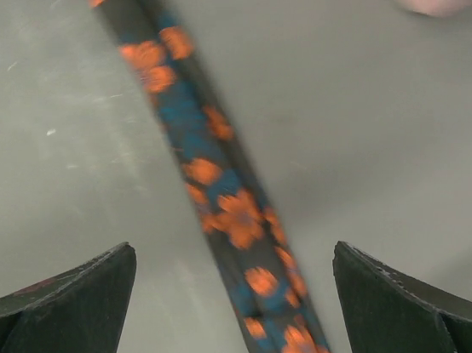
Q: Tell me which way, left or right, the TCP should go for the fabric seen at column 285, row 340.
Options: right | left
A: right
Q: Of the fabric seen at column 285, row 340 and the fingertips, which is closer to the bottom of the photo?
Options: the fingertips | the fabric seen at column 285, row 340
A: the fabric seen at column 285, row 340
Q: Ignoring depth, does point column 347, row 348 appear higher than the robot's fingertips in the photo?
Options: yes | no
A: no
